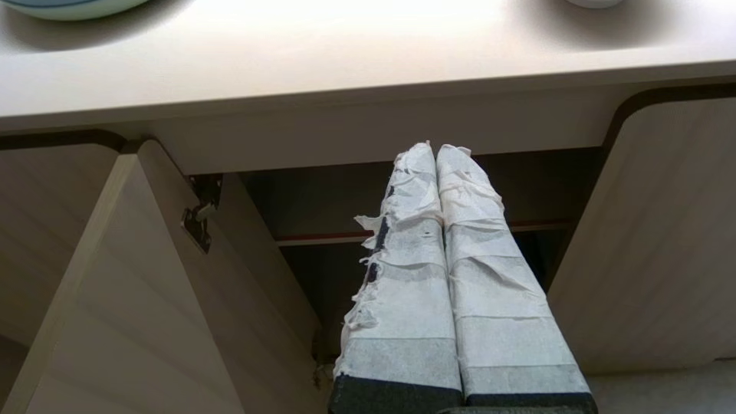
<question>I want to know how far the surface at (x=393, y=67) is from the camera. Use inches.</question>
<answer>14.7 in</answer>
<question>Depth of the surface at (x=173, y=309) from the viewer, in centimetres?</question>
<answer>46.2 cm</answer>
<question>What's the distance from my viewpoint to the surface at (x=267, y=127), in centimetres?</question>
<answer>40.8 cm</answer>
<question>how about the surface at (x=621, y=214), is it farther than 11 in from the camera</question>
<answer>yep</answer>
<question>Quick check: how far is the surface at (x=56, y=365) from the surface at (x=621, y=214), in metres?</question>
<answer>0.515 m</answer>
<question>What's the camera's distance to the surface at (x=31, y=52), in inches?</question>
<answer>17.0 in</answer>
